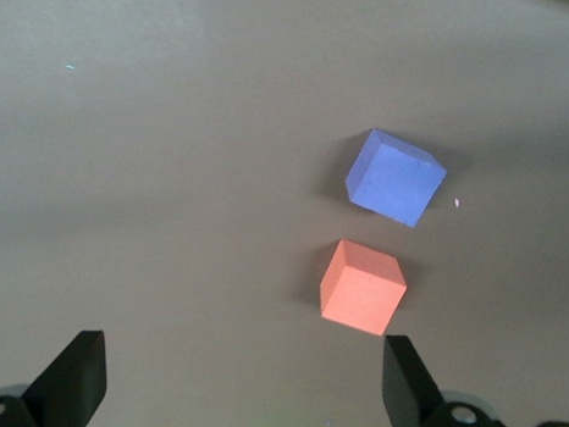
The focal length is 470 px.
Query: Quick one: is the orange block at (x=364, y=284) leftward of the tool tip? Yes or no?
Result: No
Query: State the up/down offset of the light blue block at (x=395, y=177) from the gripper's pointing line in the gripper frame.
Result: 43 millimeters up
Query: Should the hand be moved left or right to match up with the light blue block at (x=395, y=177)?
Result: Right
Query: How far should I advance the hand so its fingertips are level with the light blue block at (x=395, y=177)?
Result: About 247 millimeters
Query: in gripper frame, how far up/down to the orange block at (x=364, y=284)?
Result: 61 millimeters down
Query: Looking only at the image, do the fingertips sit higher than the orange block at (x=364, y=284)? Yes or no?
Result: No
